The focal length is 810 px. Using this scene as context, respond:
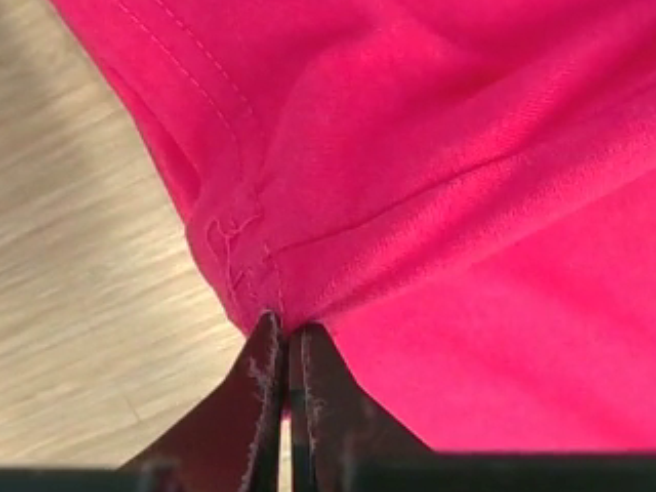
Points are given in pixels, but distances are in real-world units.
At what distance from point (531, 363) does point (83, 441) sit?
13.9 cm

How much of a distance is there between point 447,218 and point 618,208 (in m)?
0.049

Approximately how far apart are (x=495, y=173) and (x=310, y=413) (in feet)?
0.390

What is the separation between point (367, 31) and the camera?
0.192m

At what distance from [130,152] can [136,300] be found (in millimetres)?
44

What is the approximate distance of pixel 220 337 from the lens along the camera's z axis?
23.3 centimetres

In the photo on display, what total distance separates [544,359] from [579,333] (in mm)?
13

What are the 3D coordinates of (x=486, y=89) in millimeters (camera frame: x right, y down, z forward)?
(39, -39, 198)

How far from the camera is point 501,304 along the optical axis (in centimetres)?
22.6

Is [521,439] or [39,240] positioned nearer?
[39,240]

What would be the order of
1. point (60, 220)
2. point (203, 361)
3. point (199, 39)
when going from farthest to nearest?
1. point (203, 361)
2. point (60, 220)
3. point (199, 39)

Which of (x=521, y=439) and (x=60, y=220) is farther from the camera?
(x=521, y=439)

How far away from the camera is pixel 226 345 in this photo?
0.769 feet

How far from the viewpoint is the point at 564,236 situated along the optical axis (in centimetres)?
21.9

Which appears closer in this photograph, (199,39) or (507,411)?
(199,39)

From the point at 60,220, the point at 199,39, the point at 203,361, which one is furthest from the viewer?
the point at 203,361

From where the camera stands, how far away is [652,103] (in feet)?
0.648

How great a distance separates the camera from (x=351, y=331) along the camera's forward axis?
22.7 cm

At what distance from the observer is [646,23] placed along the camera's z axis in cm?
19.4

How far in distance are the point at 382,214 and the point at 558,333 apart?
69mm

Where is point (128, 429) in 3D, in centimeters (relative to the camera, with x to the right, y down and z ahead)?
(-6.2, 5.7, 24.8)

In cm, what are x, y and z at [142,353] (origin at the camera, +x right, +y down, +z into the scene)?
(-5.4, 3.2, 23.5)

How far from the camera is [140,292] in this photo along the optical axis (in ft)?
0.742
